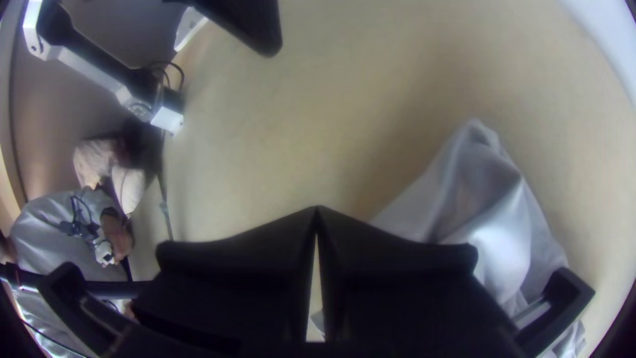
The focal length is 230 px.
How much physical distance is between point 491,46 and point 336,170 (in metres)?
0.228

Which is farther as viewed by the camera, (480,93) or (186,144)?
(186,144)

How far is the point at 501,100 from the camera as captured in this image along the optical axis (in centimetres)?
16.7

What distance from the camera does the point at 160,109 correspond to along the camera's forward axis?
1.193ft

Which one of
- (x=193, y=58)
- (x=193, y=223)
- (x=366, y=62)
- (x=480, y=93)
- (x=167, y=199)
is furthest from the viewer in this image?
(x=193, y=58)

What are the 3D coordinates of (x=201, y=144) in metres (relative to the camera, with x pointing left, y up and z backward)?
(0.201, 0.012, -0.353)

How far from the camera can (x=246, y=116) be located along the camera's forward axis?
31.3cm

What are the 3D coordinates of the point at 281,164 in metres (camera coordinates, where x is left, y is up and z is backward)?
(0.044, -0.015, -0.265)

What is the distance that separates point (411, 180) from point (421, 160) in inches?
0.83

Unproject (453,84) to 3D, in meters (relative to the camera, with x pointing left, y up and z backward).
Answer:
(-0.136, 0.068, -0.194)

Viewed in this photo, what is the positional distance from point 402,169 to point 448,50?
0.143 metres

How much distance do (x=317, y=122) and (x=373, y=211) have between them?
4.51 inches

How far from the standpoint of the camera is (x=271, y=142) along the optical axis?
0.279 m

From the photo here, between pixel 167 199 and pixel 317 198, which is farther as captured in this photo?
pixel 167 199

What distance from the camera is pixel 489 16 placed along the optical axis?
7.15 inches

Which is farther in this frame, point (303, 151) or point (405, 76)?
point (303, 151)

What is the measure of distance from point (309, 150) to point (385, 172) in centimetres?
8.9

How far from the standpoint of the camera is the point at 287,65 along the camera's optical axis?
0.981ft

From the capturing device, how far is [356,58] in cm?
25.2

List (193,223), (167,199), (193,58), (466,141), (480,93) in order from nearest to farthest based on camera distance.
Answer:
(466,141), (480,93), (193,223), (167,199), (193,58)

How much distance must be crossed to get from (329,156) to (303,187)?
4.4 cm

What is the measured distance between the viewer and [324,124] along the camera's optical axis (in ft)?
0.823

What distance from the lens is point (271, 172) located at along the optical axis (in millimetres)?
269
